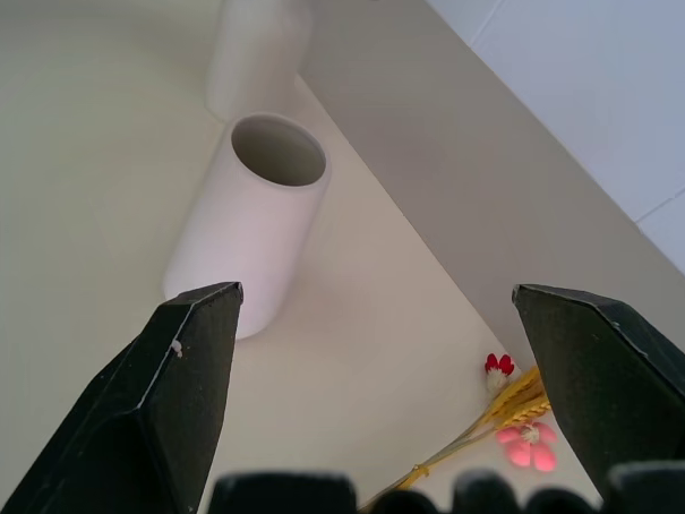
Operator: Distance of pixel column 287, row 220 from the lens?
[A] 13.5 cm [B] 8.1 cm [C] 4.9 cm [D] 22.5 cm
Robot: D
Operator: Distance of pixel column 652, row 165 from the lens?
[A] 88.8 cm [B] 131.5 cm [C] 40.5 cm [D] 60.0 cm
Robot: D
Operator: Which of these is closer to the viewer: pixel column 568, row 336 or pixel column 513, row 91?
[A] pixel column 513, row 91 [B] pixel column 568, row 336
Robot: B
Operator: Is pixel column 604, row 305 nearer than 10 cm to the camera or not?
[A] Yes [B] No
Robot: A
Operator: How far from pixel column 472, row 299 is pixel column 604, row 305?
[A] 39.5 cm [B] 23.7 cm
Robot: A
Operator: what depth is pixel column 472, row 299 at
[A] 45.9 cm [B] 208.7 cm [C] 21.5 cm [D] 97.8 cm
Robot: A
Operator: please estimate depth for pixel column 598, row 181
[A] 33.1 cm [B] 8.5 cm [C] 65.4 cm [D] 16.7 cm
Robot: C
